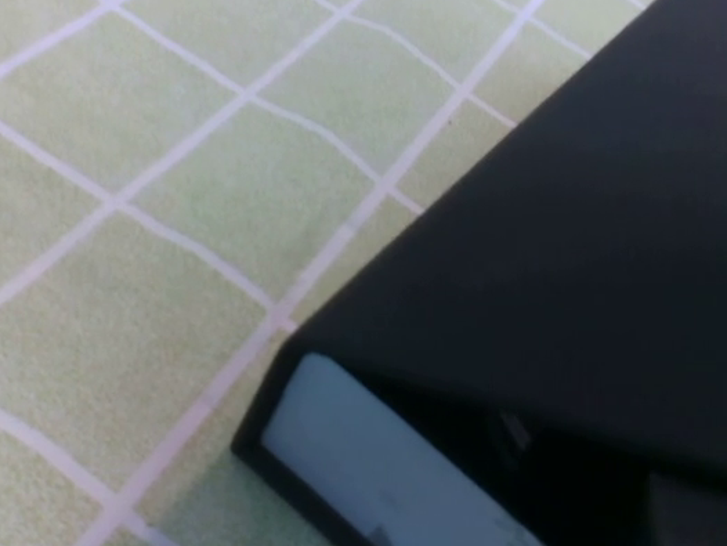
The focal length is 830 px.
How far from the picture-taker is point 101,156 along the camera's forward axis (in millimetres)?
169

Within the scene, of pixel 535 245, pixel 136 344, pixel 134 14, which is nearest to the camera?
pixel 535 245

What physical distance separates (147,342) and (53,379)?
1.7 cm

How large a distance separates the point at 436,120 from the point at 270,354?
0.086 meters

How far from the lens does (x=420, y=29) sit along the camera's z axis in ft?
0.762

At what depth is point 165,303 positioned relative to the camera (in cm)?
15.2

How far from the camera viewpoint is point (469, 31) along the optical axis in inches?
9.44

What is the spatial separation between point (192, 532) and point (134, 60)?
10.9 centimetres

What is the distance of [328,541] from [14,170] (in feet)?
0.301

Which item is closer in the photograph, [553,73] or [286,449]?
[286,449]

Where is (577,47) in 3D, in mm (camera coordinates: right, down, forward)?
(64, -67, 253)

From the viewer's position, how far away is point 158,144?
0.176m

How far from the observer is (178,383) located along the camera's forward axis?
14.4 cm

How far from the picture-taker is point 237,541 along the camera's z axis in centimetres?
13.3

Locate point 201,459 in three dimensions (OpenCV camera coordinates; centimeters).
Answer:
(-2.7, 3.1, 13.9)

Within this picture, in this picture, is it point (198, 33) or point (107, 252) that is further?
point (198, 33)

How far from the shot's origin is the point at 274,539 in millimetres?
135
